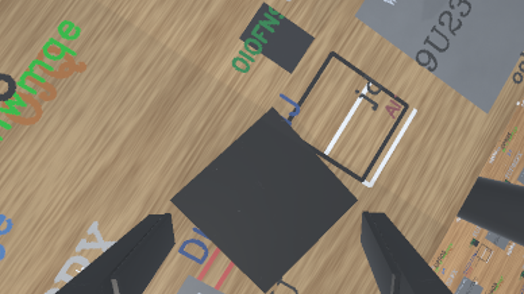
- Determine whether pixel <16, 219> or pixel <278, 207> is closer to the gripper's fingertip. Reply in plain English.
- Between pixel <16, 219> and pixel <278, 207>, the closer to the fingers is pixel <278, 207>.
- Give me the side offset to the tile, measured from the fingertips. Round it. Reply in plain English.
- The lateral offset of the tile from the gripper fingertips is 1 cm to the left.
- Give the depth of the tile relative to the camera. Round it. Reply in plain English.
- Seen from the camera, the tile lies at a depth of 20 cm.
